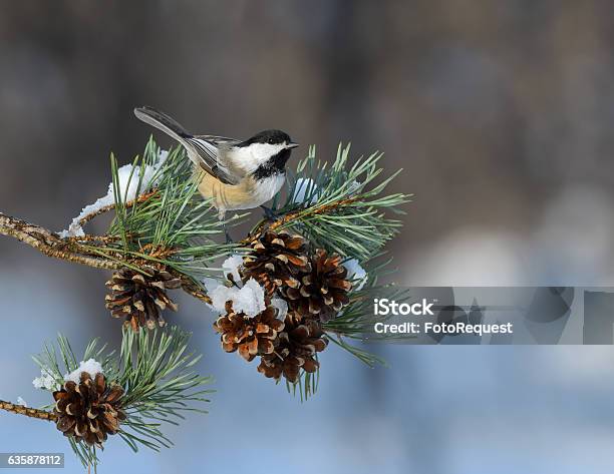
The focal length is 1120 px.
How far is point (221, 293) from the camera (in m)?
0.67
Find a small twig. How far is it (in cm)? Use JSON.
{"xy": [302, 214], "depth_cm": 69.9}
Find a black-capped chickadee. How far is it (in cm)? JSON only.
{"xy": [231, 161], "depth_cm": 78.2}
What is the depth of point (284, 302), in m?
0.69
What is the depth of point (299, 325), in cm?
68.1
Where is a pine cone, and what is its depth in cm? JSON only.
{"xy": [140, 296], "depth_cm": 67.9}
